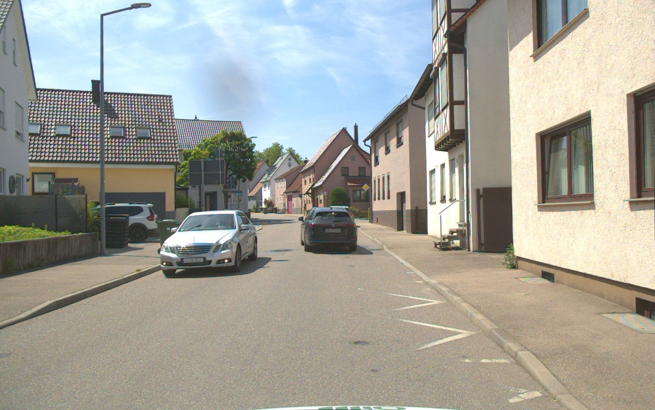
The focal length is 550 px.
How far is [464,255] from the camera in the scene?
51.1 ft

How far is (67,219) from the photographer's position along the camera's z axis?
17.5 m

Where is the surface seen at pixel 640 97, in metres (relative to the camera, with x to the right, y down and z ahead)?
(3.98, -1.29, 7.13)

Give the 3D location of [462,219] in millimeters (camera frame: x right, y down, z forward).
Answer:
(4341, 560, 18509)

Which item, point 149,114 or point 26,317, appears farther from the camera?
point 149,114

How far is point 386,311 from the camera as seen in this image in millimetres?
8059

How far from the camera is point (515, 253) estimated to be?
12.3m

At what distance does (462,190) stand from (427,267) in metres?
5.98

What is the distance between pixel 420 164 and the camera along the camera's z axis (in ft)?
95.7

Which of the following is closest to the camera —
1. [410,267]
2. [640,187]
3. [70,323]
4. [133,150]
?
[640,187]

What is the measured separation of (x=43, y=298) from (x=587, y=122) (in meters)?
9.66

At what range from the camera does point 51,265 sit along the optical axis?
14745 millimetres

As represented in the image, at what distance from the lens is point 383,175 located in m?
36.9

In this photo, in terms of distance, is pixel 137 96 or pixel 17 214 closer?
pixel 17 214

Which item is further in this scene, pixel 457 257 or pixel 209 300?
pixel 457 257

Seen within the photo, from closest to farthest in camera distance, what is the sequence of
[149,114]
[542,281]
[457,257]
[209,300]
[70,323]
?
[70,323], [209,300], [542,281], [457,257], [149,114]

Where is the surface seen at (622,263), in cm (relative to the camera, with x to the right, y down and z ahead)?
(397, 81, 757)

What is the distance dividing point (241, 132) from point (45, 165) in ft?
76.9

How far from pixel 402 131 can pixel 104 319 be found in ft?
82.2

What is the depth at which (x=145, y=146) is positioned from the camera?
109 feet

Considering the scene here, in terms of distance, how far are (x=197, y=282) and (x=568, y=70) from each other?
8.29 m

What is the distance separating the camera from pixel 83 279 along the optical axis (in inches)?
478

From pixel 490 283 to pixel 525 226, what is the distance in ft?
7.80
